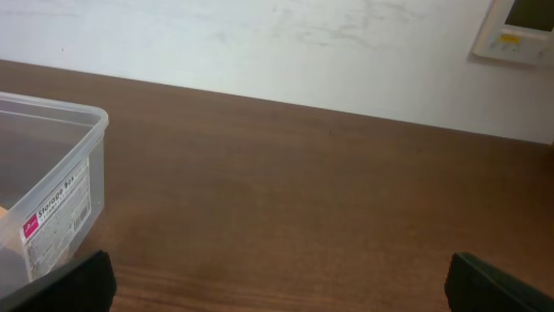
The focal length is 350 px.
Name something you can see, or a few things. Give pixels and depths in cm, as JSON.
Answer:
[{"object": "label", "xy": [53, 212], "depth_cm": 23.2}, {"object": "wall thermostat", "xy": [539, 19], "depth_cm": 54.6}]

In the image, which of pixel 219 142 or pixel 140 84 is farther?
pixel 140 84

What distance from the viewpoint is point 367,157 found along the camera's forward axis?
20.02 inches

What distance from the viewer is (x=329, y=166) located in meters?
0.47

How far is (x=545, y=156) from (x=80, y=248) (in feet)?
2.39

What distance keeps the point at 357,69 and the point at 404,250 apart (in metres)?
0.34

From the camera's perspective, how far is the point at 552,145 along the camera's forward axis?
2.178 ft

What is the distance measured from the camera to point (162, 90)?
0.59 meters

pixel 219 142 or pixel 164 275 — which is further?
pixel 219 142

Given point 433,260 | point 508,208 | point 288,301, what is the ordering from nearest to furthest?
point 288,301 < point 433,260 < point 508,208

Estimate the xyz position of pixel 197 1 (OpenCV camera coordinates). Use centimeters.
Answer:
(-12.6, -24.6, 54.2)

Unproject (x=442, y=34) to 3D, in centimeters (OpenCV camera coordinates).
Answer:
(27.2, -20.0, 56.2)

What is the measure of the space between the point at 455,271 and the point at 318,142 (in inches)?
17.11

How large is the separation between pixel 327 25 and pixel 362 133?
18.6 cm

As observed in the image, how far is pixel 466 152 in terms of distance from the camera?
22.74 inches

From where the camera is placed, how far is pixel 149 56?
588mm

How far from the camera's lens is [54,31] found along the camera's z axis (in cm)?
56.7

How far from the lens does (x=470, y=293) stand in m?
0.08
